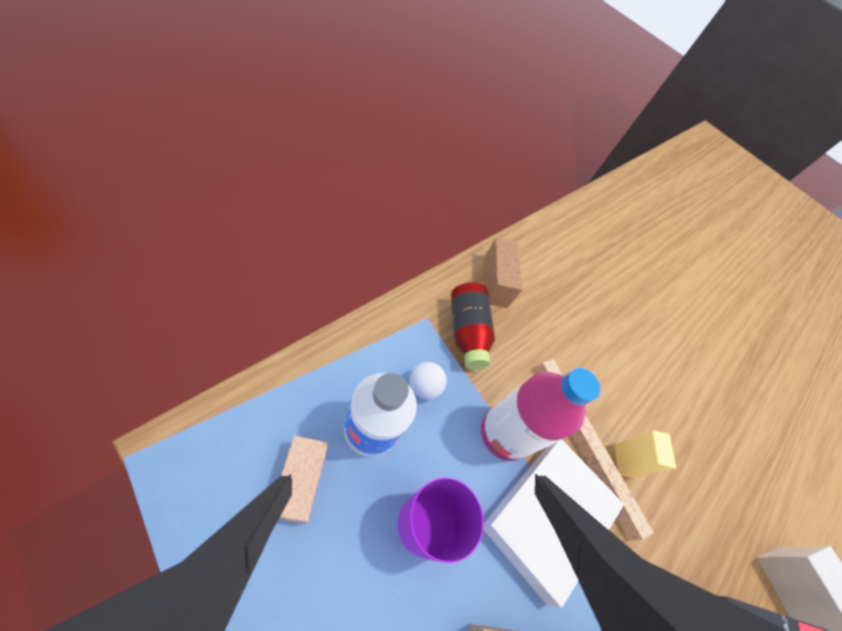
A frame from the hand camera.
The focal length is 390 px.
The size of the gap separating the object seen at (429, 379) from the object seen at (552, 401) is 60 millimetres.
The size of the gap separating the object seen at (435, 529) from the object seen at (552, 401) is 75 millimetres.
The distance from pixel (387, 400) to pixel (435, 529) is 164 millimetres.
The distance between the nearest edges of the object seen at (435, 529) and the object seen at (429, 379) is 95 millimetres.
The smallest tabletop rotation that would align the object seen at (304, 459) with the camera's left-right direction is 82 degrees.
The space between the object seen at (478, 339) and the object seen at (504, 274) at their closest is 8 millimetres.
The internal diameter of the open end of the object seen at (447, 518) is 64 millimetres.
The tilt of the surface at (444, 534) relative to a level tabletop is 0 degrees.
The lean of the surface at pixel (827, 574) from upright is 89 degrees.
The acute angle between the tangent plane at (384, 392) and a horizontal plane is 0 degrees.
